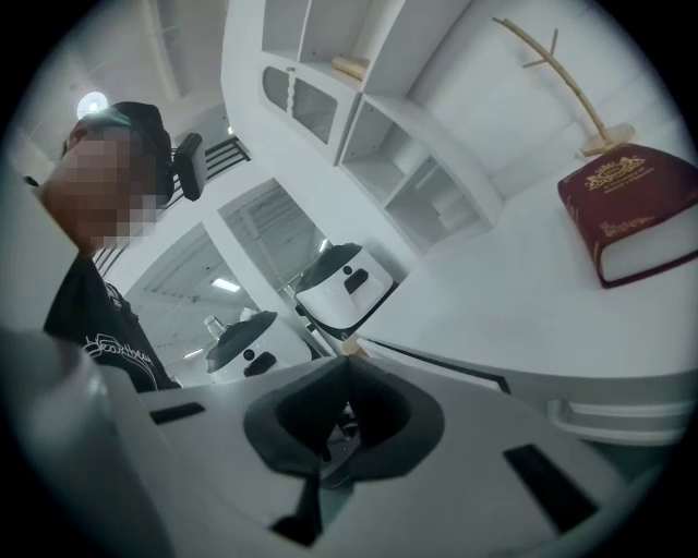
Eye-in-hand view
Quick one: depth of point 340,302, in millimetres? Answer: approx. 848 mm
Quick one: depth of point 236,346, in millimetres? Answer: approx. 654 mm
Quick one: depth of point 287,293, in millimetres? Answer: approx. 5143 mm
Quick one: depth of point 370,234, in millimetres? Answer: approx. 1130 mm
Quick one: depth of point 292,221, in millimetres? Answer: approx. 3002 mm
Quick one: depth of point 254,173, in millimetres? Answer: approx. 1632 mm
